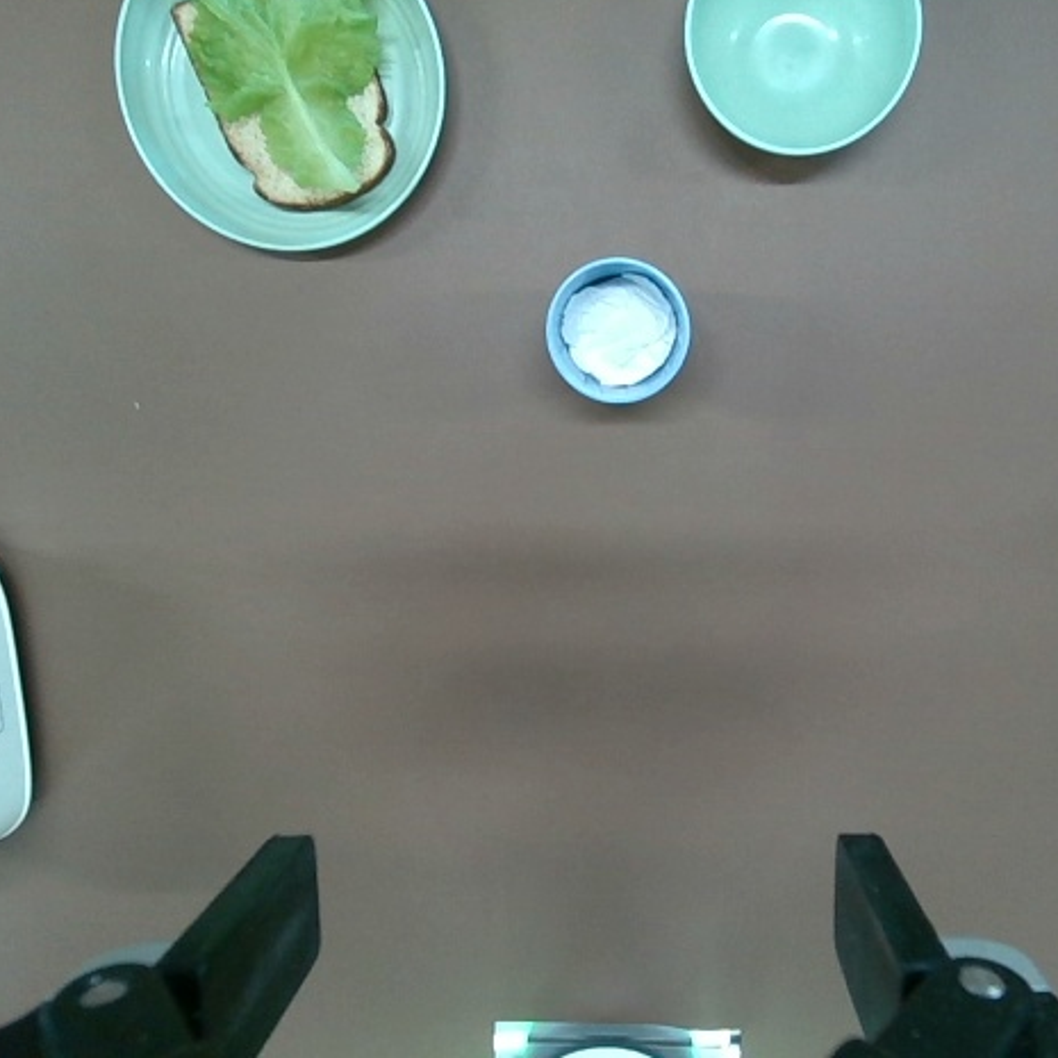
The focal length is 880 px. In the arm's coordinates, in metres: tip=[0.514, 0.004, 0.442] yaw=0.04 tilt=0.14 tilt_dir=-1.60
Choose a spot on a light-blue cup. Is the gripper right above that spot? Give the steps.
Light-blue cup: pixel (599, 271)
Where the gripper would land: (625, 464)
Gap right in the image ≈ -0.011 m
Gap up in the image ≈ 0.125 m
Image right, in the arm's axes = (cos(yaw), sin(yaw)) = (cos(0.04), sin(0.04)) = (0.999, 0.040)
Image up, in the arm's axes = (-sin(yaw), cos(yaw)) = (-0.040, 0.999)
Move = gap right × image right + gap up × image up = -0.011 × (0.999, 0.040) + 0.125 × (-0.040, 0.999) = (-0.016, 0.124) m
Goal = tip + move = (0.514, 0.004) + (-0.016, 0.124) = (0.498, 0.128) m
Distance to move = √((-0.016)² + 0.124²) = 0.125 m
Lined up (within 0.02 m)? 0.125 ≥ 0.02, so no
